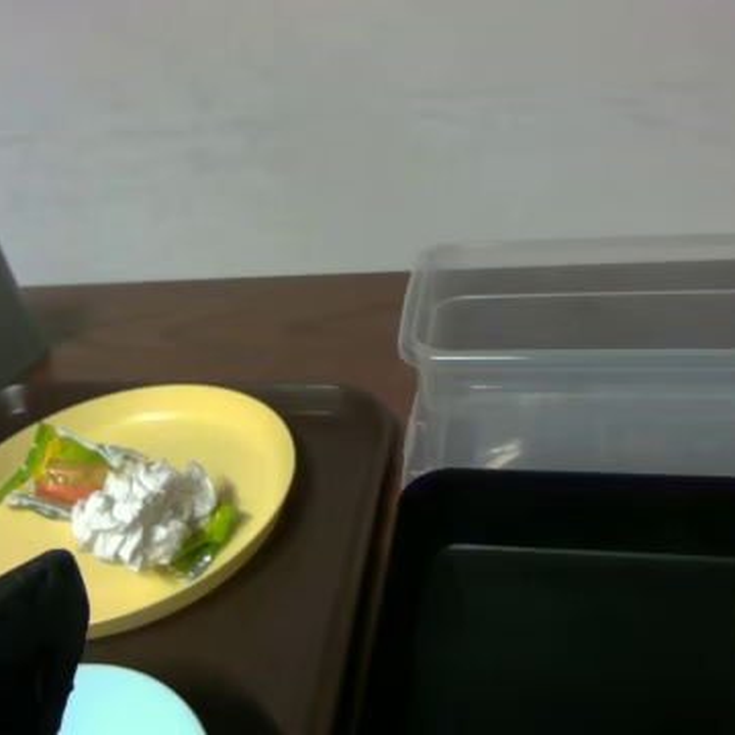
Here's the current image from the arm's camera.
**Would you say the yellow plate near (207, 425) is left or right of the gripper?**
left

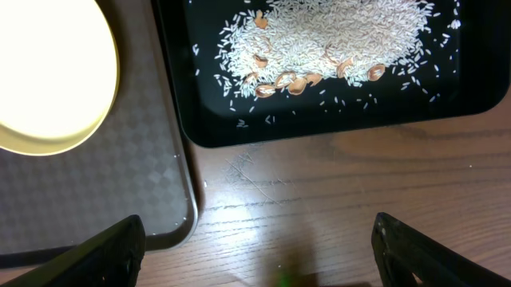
**Would you say the yellow plate near (59, 57) is left or right of the gripper?**
left

